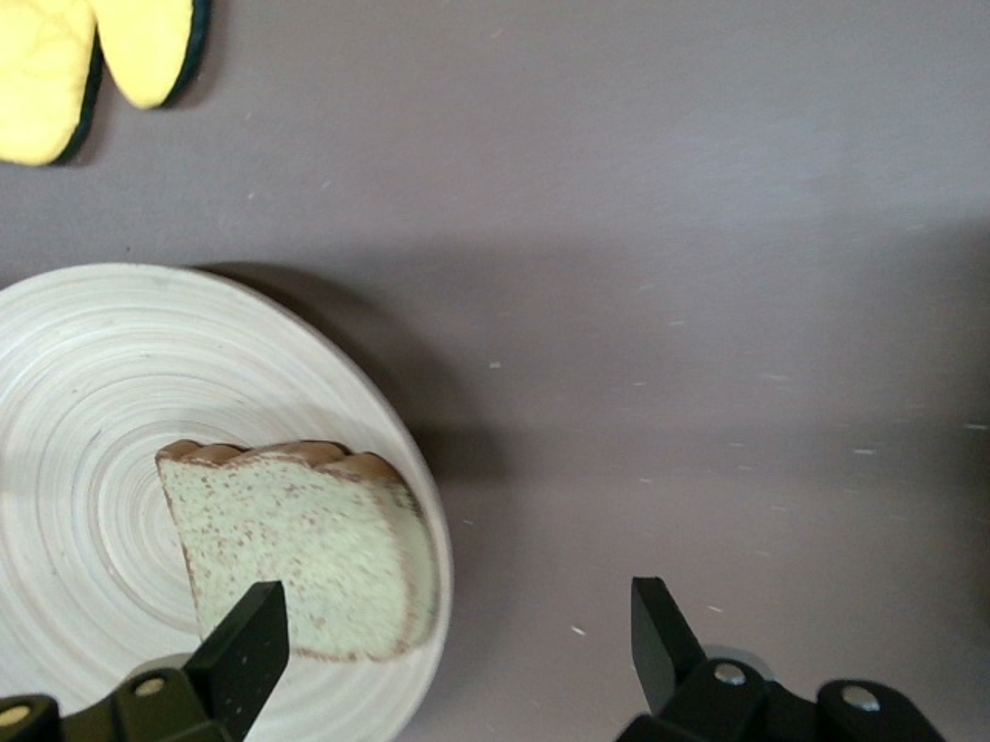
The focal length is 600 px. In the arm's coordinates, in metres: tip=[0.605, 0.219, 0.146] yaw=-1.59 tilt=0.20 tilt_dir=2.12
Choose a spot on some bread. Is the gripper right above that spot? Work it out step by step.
Bread: at (311, 517)
Going straight down, the gripper lands at: (521, 429)
Gap right in the picture ≈ -0.093 m
Gap up in the picture ≈ -0.032 m
Picture right, in the arm's axes = (cos(yaw), sin(yaw)) = (cos(-1.59), sin(-1.59)) = (-0.019, -1.000)
Picture up, in the arm's axes = (-sin(yaw), cos(yaw)) = (1.000, -0.019)
Move = gap right · picture right + gap up · picture up = -0.093 · (-0.019, -1.000) + (-0.032) · (1.000, -0.019) = (-0.030, 0.094) m
Target = tip + move = (0.605, 0.219) + (-0.030, 0.094) = (0.575, 0.313) m
Length of the move = √((-0.030)² + 0.094²) = 0.099 m
Lined up (within 0.02 m)? 0.099 ≥ 0.02, so no
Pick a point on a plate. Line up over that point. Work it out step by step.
Plate: at (129, 359)
Going straight down, the gripper lands at: (521, 429)
Gap right in the picture ≈ -0.196 m
Gap up in the picture ≈ 0.037 m
Picture right, in the arm's axes = (cos(yaw), sin(yaw)) = (cos(-1.59), sin(-1.59)) = (-0.019, -1.000)
Picture up, in the arm's axes = (-sin(yaw), cos(yaw)) = (1.000, -0.019)
Move = gap right · picture right + gap up · picture up = -0.196 · (-0.019, -1.000) + 0.037 · (1.000, -0.019) = (0.041, 0.195) m
Target = tip + move = (0.605, 0.219) + (0.041, 0.195) = (0.646, 0.414) m
Length of the move = √(0.041² + 0.195²) = 0.199 m
Lined up already (within 0.02 m)? 0.199 ≥ 0.02, so no
